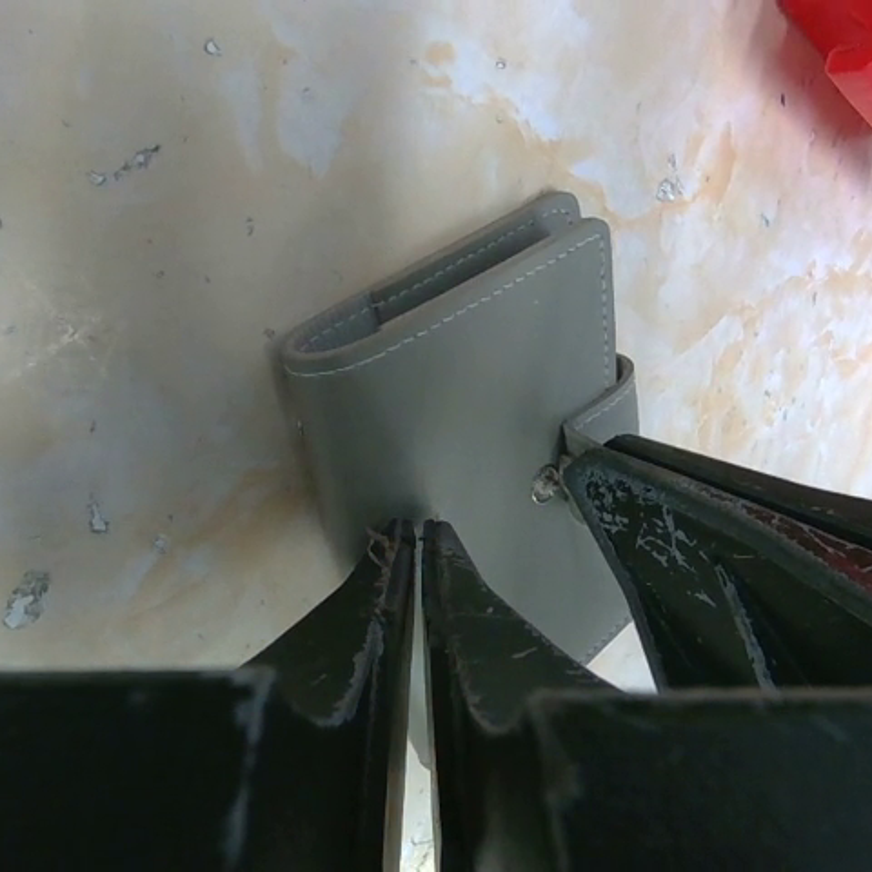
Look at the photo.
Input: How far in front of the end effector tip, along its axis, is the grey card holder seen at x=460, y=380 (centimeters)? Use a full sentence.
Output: Counting only the direction the gripper points, the grey card holder seen at x=460, y=380 is ahead of the jaw tips by 1.9 cm.
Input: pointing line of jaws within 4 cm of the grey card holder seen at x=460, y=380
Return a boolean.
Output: True
